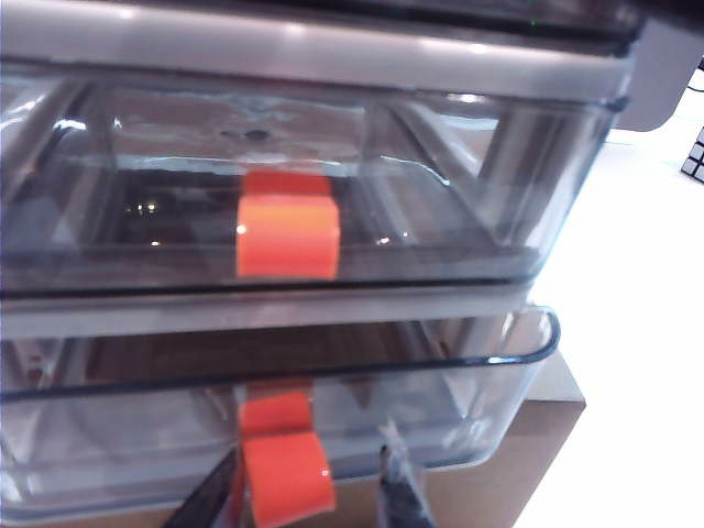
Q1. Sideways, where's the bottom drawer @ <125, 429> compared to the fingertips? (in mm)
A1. 48 millimetres left.

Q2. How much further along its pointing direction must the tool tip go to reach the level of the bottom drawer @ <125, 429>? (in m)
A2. Roughly 0.022 metres.

